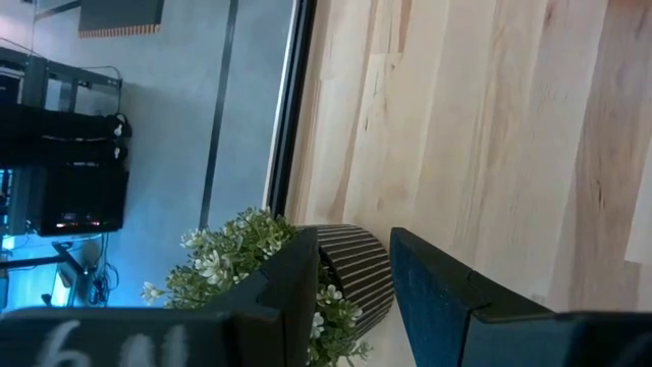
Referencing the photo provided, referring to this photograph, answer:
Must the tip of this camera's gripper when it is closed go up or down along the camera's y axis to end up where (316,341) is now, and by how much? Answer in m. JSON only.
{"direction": "down", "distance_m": 0.088}

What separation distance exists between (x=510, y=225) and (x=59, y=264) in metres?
3.652

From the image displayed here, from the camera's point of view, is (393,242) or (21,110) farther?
(21,110)

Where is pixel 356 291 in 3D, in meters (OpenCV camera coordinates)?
(0.025, 0.093, 0.294)

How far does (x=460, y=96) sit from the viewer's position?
1.124 feet

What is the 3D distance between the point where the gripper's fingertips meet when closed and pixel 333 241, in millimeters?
207

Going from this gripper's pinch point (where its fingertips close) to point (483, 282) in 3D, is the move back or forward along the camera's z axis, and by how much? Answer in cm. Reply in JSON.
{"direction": "back", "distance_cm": 3.9}

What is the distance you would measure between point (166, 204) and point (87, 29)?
220.2 cm

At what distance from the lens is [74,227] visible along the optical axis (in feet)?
7.869

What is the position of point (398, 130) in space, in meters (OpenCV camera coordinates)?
(0.081, -0.064, 0.380)

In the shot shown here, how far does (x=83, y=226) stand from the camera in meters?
2.433

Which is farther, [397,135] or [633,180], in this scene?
[397,135]

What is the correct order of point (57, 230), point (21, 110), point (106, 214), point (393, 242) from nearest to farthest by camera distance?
point (393, 242) → point (21, 110) → point (57, 230) → point (106, 214)

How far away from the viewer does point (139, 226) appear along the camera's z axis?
2.438m

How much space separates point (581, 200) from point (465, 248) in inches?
4.25

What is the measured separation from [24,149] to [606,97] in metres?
2.848

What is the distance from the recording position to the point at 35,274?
10.759 ft

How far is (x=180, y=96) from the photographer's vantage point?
2.208 meters

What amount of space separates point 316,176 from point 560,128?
0.273 m

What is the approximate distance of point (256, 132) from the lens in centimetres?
176.3

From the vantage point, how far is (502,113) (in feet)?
1.049

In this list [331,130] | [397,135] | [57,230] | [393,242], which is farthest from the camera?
[57,230]

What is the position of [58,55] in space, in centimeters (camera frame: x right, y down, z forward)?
(-290.8, -140.9, 351.6)

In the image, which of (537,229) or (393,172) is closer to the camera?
(537,229)

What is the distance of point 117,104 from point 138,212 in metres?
0.971

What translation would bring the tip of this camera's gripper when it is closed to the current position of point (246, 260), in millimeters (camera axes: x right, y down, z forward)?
(-68, 33, 123)

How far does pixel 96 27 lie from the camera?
9.868 ft
